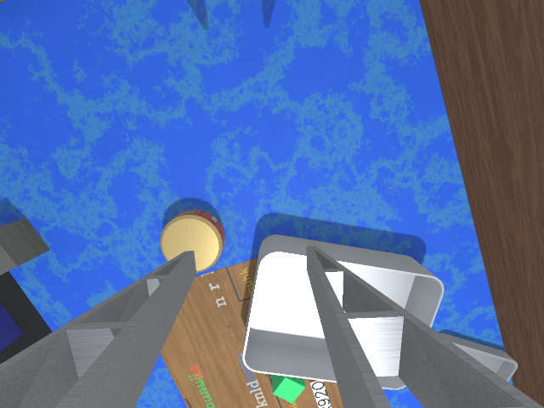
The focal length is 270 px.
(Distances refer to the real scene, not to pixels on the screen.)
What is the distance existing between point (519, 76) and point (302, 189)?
0.377 metres

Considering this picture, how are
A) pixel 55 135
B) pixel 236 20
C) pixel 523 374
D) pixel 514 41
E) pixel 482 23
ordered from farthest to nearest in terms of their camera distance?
pixel 523 374 > pixel 482 23 > pixel 514 41 > pixel 55 135 > pixel 236 20

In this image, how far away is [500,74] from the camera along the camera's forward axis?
0.435 meters

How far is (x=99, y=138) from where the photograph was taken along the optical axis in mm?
361

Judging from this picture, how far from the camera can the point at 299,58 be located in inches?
13.52

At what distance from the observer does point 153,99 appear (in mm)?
351

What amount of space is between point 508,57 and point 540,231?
308 mm

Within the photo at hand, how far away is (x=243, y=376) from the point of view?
0.457 meters

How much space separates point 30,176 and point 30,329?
147.1 centimetres

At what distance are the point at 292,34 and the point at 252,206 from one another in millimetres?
231

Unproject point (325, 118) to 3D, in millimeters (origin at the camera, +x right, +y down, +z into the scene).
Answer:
(73, -116, 361)

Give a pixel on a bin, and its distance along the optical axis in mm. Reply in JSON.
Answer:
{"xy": [294, 311], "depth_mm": 426}

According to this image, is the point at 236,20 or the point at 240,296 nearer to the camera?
the point at 236,20

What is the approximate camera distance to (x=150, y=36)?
33.4cm

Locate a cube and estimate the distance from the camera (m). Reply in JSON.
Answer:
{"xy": [19, 245], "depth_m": 0.357}

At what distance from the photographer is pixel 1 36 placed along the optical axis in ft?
1.083

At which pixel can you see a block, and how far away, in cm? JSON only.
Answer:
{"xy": [287, 387], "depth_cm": 41.7}

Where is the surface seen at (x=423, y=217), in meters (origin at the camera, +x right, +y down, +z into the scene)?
(0.227, 0.020, 0.397)

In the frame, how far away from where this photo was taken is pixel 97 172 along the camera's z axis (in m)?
0.371

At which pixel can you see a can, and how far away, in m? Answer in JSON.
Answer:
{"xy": [195, 237], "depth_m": 0.360}

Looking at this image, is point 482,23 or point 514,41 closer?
point 514,41
